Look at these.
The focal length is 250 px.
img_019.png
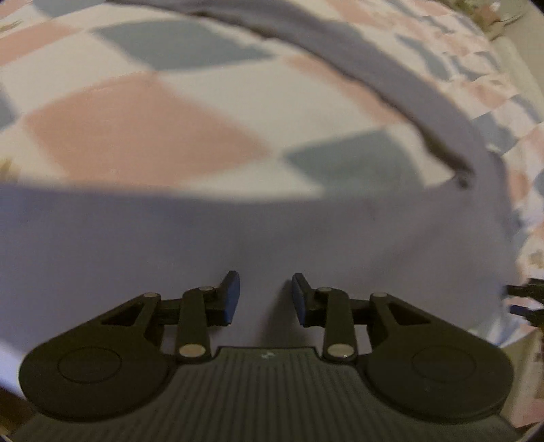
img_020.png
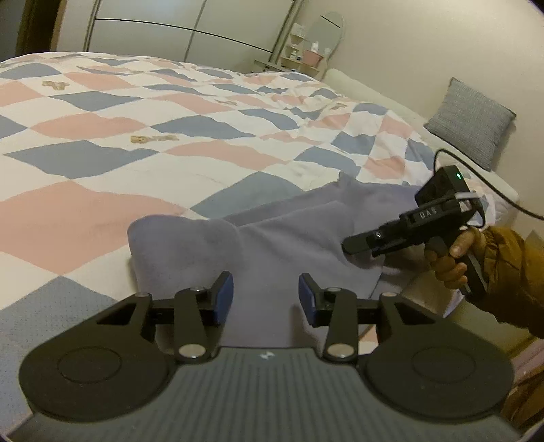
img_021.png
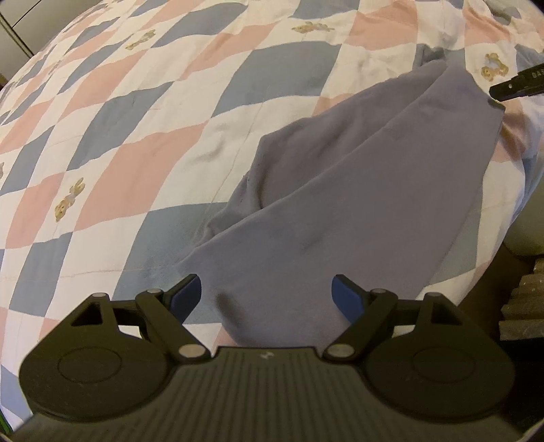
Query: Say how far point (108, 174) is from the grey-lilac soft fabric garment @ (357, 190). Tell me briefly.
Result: Estimated: 305 mm.
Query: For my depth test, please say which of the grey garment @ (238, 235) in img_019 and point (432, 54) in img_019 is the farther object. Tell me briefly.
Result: Point (432, 54) in img_019, it's more distant.
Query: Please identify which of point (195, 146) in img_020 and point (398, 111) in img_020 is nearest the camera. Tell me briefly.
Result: Point (195, 146) in img_020 is closer to the camera.
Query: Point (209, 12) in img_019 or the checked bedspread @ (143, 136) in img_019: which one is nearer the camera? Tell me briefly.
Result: It's the checked bedspread @ (143, 136) in img_019.
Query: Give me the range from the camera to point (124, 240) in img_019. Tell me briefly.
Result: Approximately 137 mm.
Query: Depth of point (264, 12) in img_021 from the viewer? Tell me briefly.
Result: 385 mm.
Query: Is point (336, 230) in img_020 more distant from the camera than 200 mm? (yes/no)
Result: yes
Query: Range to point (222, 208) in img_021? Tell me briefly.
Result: It's 251 mm away.
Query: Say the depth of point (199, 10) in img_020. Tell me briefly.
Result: I'd say 1521 mm.
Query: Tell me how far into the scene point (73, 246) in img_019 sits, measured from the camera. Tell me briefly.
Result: Depth: 121 mm.
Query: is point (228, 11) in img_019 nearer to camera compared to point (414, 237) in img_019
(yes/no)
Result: no
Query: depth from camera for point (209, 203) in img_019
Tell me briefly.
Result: About 164 mm.
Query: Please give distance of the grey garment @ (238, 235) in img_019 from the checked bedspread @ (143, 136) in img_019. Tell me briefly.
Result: Roughly 105 mm.
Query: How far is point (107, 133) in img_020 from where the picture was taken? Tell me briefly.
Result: About 338 mm from the camera.
